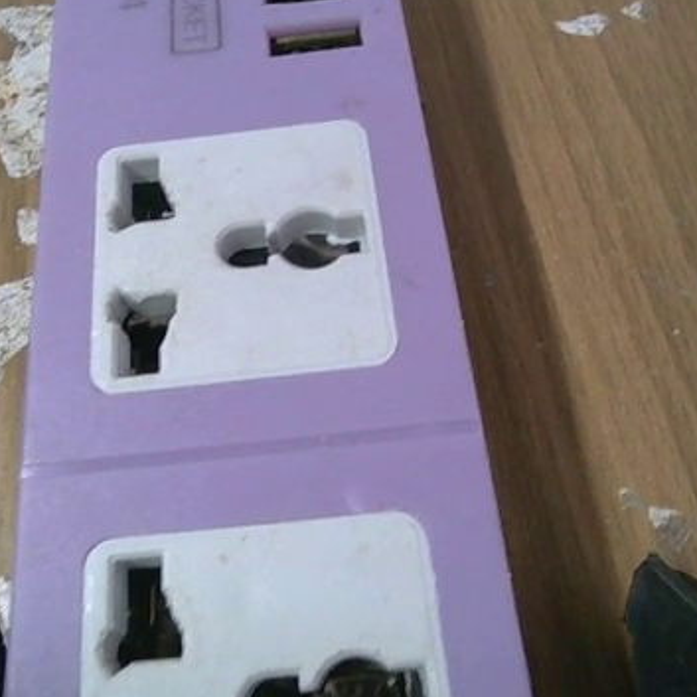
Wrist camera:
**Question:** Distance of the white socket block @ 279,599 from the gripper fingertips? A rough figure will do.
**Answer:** 1 inch

